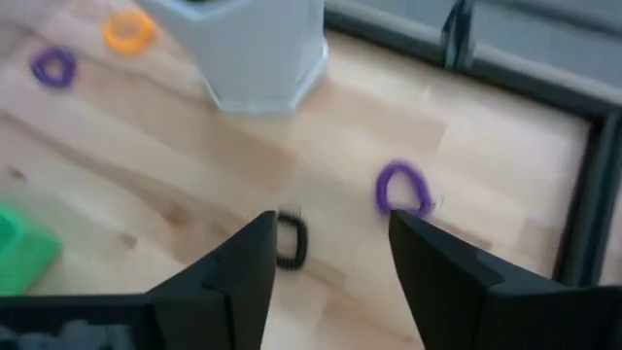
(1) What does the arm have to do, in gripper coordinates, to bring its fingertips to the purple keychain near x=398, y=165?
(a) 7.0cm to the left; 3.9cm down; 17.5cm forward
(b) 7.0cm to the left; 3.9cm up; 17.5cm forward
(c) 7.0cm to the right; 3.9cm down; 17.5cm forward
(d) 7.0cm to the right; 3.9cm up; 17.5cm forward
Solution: c
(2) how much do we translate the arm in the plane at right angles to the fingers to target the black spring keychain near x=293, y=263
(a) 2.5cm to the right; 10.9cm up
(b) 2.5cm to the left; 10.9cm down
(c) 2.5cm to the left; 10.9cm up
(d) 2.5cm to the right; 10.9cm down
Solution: b
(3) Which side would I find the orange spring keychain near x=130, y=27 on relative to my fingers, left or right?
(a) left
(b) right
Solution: a
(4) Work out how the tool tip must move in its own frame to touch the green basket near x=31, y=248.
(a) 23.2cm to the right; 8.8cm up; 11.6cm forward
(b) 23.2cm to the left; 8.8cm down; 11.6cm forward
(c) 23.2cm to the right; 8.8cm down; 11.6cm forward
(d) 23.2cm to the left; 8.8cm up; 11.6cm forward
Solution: b
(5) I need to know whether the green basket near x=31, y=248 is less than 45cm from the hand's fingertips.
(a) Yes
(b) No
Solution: a
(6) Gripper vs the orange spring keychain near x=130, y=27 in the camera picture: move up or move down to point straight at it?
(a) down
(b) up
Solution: b
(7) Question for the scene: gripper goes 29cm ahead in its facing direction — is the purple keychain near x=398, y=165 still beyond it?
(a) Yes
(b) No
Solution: b
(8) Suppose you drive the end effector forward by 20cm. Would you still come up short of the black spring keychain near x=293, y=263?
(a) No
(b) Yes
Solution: a
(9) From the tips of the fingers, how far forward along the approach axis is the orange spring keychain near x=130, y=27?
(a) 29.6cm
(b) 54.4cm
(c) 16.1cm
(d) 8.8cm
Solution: a
